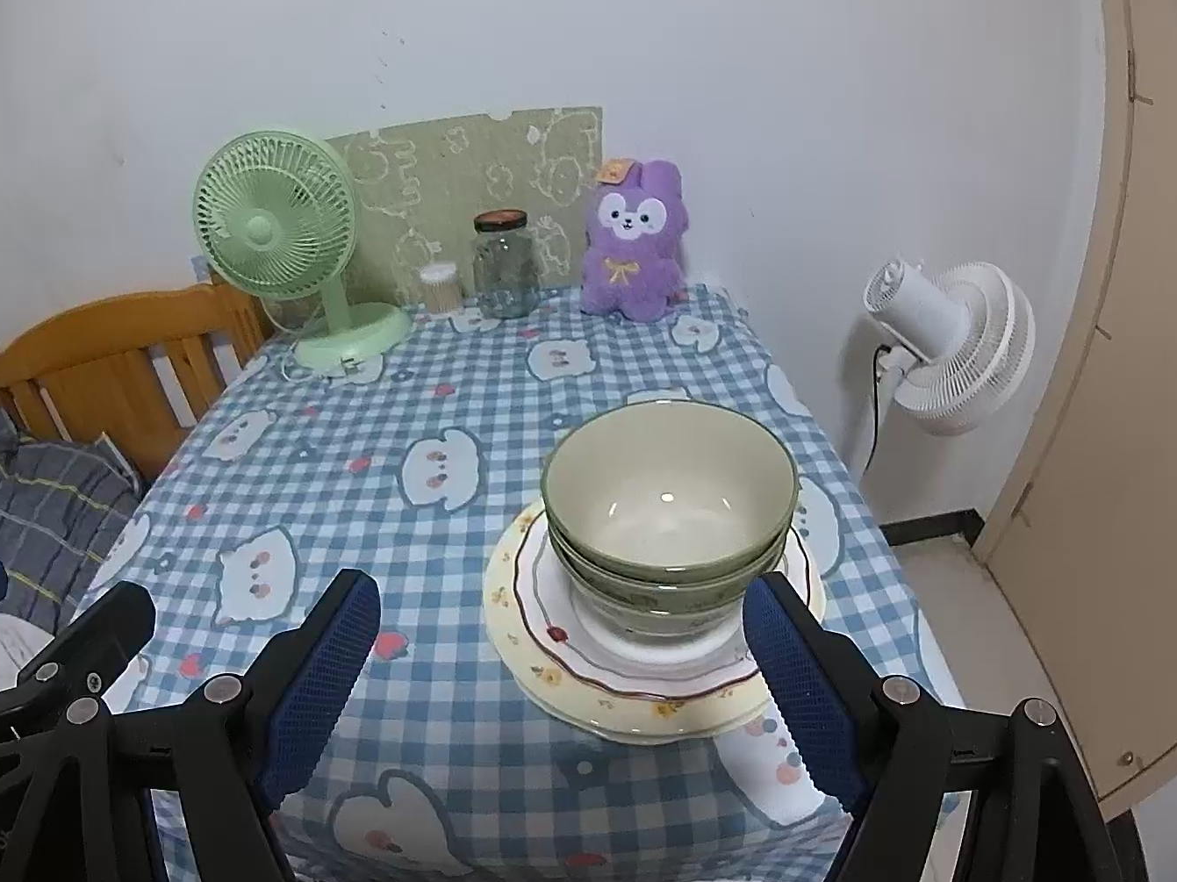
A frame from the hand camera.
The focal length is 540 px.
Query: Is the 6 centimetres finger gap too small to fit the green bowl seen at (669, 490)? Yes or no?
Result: Yes.
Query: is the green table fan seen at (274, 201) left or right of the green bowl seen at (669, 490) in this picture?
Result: Left.
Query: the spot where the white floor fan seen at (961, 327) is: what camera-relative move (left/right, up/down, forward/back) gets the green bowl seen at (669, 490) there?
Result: Right by 51.7 centimetres, then up by 18.3 centimetres, then forward by 32.2 centimetres.
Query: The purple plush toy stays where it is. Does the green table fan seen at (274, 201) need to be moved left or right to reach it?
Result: Right.
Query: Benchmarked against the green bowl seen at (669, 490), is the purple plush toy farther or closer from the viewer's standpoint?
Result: Farther.
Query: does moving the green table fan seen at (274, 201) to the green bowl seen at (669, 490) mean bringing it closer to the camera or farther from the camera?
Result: Closer.
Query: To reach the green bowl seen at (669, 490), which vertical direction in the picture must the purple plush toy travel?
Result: Down.
